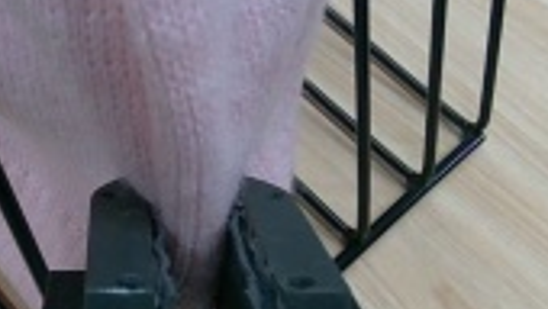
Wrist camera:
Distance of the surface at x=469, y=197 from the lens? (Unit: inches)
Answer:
I'd estimate 9.5 in.
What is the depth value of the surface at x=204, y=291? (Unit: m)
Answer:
That's 0.106 m.
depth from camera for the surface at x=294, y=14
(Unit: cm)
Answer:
It's roughly 9.2 cm from the lens.
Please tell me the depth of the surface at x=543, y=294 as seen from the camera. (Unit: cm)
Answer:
Estimated at 22.9 cm.
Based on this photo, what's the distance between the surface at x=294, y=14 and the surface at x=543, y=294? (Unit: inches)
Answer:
I get 6.6 in.
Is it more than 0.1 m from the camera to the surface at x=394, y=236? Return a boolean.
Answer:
true
